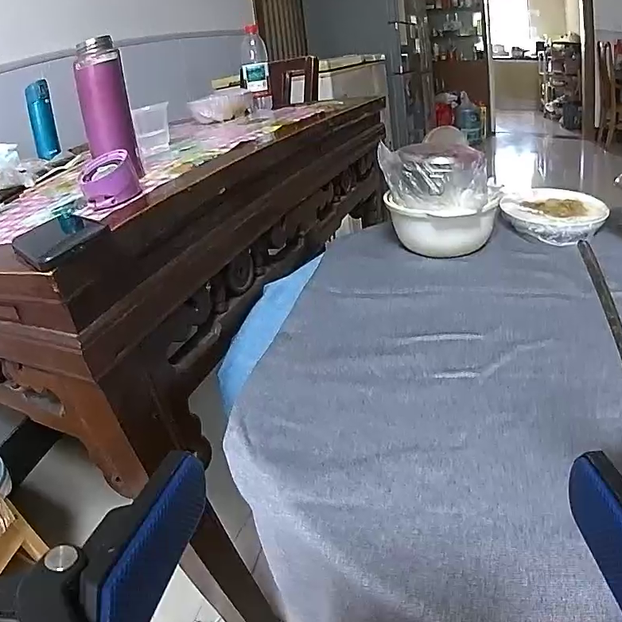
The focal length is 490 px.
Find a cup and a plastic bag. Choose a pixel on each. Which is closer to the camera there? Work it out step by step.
Cup: at (148, 119), depth ≈ 75.9 cm
Plastic bag: at (440, 176), depth ≈ 67.2 cm
Compare the depths: 67.2 < 75.9
Closer to the camera: plastic bag
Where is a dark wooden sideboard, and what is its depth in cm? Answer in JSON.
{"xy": [99, 348], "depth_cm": 38.1}
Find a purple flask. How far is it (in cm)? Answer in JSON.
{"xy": [99, 75], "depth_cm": 46.1}
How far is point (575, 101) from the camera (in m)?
4.514
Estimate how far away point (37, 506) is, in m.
1.069
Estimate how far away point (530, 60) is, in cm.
450.2
